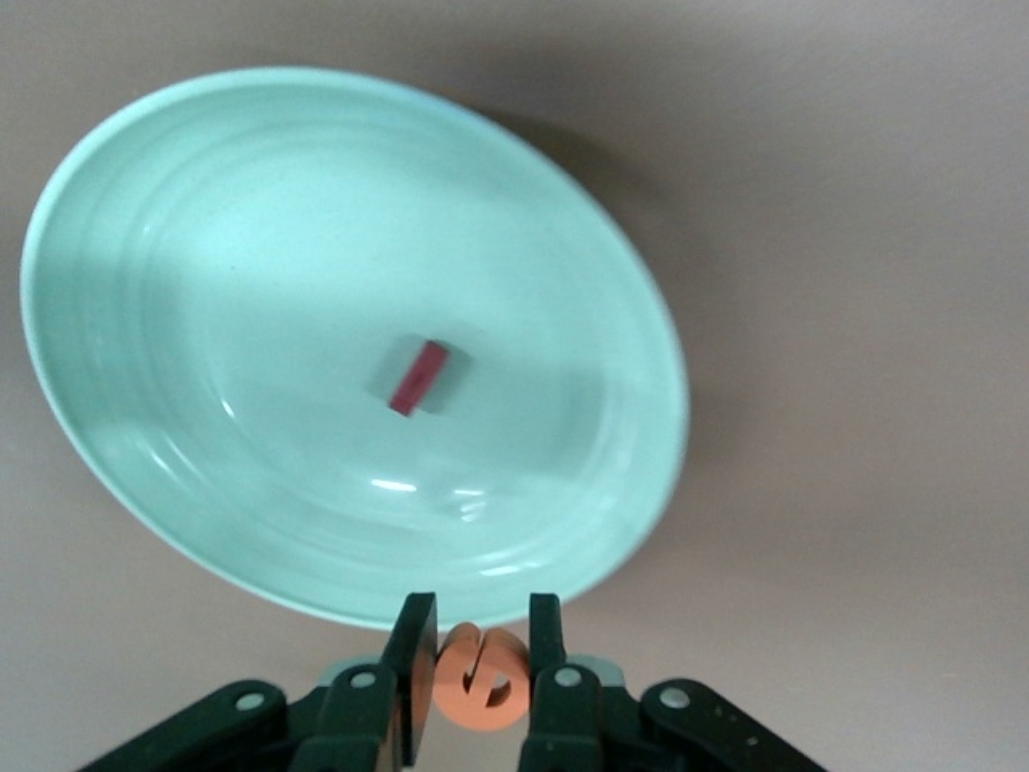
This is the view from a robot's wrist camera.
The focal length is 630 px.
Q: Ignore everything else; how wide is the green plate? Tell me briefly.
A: The real-world width of the green plate is close to 19.0 cm.
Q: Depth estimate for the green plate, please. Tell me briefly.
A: From the viewpoint of this photo, the green plate is 17.8 cm away.
